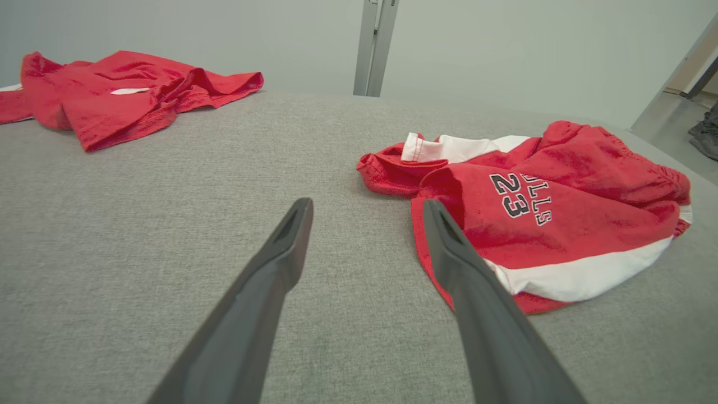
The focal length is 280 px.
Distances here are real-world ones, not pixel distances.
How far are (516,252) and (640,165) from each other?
0.165 meters

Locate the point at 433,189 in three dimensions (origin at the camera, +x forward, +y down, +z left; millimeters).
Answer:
(212, -2, -58)

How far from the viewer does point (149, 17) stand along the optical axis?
560 millimetres

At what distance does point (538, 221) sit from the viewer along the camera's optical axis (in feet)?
0.698

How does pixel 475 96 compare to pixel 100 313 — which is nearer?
pixel 100 313

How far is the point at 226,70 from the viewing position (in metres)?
0.652

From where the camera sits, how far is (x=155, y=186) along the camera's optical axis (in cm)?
21.7

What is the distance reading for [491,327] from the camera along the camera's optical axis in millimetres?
59

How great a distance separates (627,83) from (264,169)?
1146 mm

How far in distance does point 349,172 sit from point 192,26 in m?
0.588

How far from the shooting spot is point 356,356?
15.4 cm

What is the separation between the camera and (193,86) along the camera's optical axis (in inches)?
12.71

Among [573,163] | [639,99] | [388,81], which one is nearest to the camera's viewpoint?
[573,163]

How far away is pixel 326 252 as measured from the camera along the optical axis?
0.194m

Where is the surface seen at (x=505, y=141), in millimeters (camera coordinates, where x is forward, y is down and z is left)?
(309, -58, -168)

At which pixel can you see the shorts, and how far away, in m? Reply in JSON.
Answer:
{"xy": [560, 224], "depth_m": 0.227}

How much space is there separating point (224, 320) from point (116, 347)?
135 mm

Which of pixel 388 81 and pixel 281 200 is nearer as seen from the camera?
pixel 281 200
